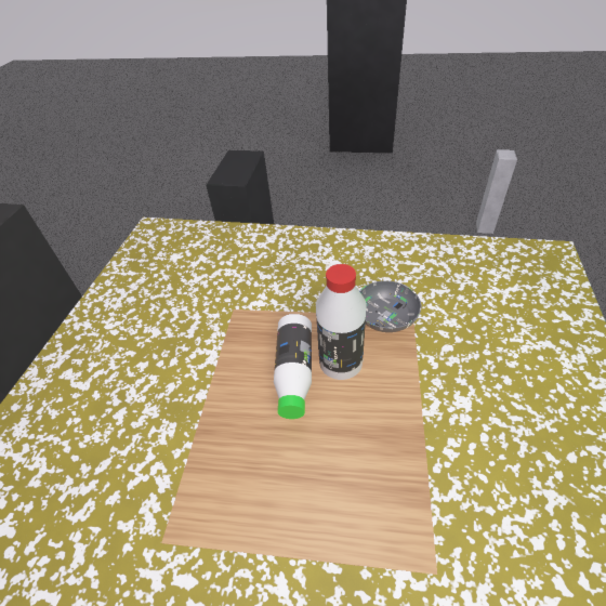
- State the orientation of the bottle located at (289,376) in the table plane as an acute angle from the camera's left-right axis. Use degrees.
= 89
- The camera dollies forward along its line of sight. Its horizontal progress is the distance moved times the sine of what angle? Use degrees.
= 44
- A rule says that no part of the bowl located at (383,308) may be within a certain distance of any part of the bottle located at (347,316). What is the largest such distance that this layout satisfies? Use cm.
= 2.7
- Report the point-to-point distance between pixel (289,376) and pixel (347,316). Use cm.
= 9.8
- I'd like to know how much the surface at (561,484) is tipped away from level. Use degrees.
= 0
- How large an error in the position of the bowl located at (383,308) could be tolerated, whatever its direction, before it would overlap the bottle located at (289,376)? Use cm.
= 6.1
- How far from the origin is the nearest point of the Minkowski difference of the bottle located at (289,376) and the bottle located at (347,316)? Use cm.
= 0.8
